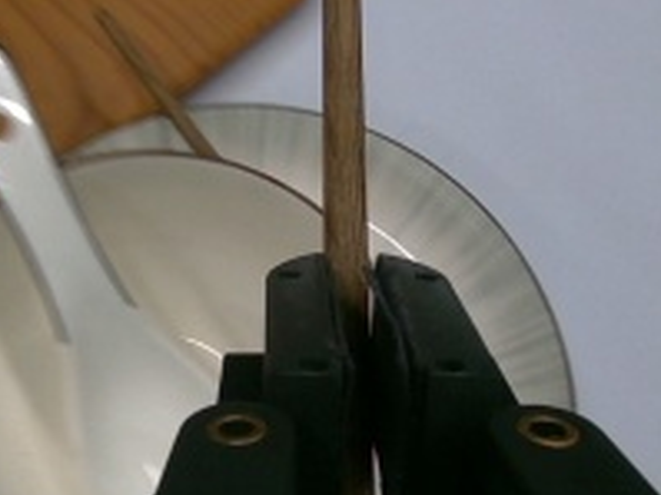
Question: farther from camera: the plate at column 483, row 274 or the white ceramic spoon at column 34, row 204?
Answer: The plate.

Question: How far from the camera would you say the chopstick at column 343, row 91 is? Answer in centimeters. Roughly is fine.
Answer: 12 centimeters.

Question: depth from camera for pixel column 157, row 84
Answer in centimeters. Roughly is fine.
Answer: 26 centimeters.

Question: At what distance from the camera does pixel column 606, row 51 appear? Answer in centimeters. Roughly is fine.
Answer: 31 centimeters.

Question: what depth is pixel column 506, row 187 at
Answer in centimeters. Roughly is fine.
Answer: 27 centimeters.

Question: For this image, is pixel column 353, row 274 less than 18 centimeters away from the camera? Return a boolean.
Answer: True

